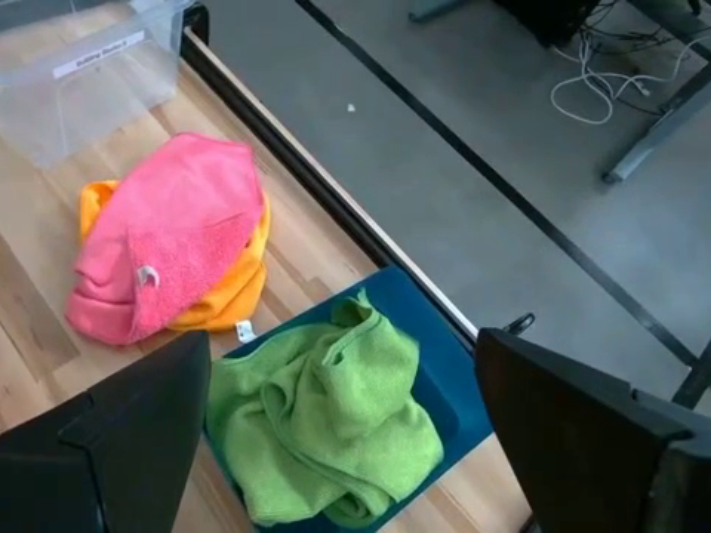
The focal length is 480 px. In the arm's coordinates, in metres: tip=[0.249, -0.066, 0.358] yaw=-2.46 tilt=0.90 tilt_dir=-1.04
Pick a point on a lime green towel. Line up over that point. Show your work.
Lime green towel: pixel (322, 431)
Where the gripper would land: (242, 486)
Offset right in the picture ≈ 0.060 m
Offset up in the picture ≈ 0.042 m
Picture right, in the arm's axes = (cos(yaw), sin(yaw)) = (cos(-2.46), sin(-2.46)) = (-0.777, -0.630)
Picture up, in the arm's axes = (-sin(yaw), cos(yaw)) = (0.630, -0.777)
Move = offset right * picture right + offset up * picture up = 0.060 * (-0.777, -0.630) + 0.042 * (0.630, -0.777) = (-0.020, -0.070) m
Target = tip + move = (0.249, -0.066) + (-0.020, -0.070) = (0.229, -0.136) m
Length of the move = sqrt((-0.020)^2 + (-0.070)^2) = 0.073 m
Already lined up (within 0.02 m)? 0.073 >= 0.02, so no
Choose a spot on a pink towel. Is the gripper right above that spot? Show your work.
Pink towel: pixel (174, 227)
Where the gripper would land: (242, 486)
Offset right in the picture ≈ -0.085 m
Offset up in the picture ≈ 0.248 m
Picture right, in the arm's axes = (cos(yaw), sin(yaw)) = (cos(-2.46), sin(-2.46)) = (-0.777, -0.630)
Picture up, in the arm's axes = (-sin(yaw), cos(yaw)) = (0.630, -0.777)
Move = offset right * picture right + offset up * picture up = -0.085 * (-0.777, -0.630) + 0.248 * (0.630, -0.777) = (0.222, -0.139) m
Target = tip + move = (0.249, -0.066) + (0.222, -0.139) = (0.471, -0.205) m
Length of the move = sqrt(0.222^2 + (-0.139)^2) = 0.262 m
Lined up (within 0.02 m)? 0.262 >= 0.02, so no
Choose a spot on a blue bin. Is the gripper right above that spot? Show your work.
Blue bin: pixel (448, 397)
Where the gripper would land: (242, 486)
Offset right in the picture ≈ 0.204 m
Offset up in the picture ≈ 0.093 m
Picture right, in the arm's axes = (cos(yaw), sin(yaw)) = (cos(-2.46), sin(-2.46)) = (-0.777, -0.630)
Picture up, in the arm's axes = (-sin(yaw), cos(yaw)) = (0.630, -0.777)
Move = offset right * picture right + offset up * picture up = 0.204 * (-0.777, -0.630) + 0.093 * (0.630, -0.777) = (-0.100, -0.201) m
Target = tip + move = (0.249, -0.066) + (-0.100, -0.201) = (0.149, -0.267) m
Length of the move = sqrt((-0.100)^2 + (-0.201)^2) = 0.225 m
Lined up (within 0.02 m)? 0.225 >= 0.02, so no
